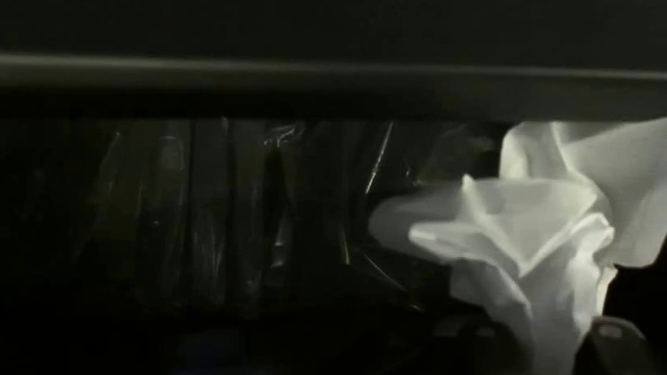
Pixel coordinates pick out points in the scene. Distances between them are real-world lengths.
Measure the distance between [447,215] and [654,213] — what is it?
0.050 metres

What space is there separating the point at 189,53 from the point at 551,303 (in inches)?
3.53

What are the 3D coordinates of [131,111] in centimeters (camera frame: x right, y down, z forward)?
(-3.3, -1.2, 10.4)

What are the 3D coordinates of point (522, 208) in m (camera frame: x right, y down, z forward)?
(0.044, 0.005, 0.136)

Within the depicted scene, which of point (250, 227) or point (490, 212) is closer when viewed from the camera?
point (490, 212)

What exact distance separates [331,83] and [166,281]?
383mm

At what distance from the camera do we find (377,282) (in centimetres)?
48.0

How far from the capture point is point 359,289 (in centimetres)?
48.0

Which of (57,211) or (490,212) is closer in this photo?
(490,212)

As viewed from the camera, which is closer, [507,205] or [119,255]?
[507,205]

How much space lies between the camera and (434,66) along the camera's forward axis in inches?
3.96

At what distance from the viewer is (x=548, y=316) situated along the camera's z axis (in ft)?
0.417

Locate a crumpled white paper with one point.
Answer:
(547,252)

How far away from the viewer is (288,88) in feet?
0.329

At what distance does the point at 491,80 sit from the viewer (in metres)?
0.103

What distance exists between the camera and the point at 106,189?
0.380m

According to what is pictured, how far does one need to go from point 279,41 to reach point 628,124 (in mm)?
83

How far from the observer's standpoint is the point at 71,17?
9.4cm
